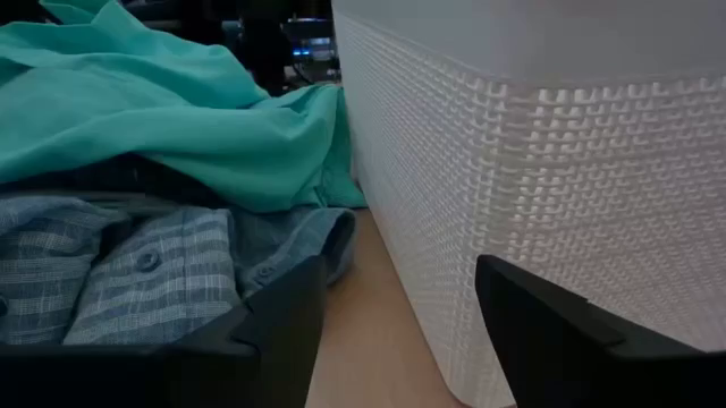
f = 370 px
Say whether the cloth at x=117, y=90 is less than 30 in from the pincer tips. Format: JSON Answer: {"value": true}
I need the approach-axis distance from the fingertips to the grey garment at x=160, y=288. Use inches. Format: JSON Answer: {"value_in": 2.9}
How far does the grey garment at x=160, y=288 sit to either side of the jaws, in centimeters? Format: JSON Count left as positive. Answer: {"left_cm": 12.1}
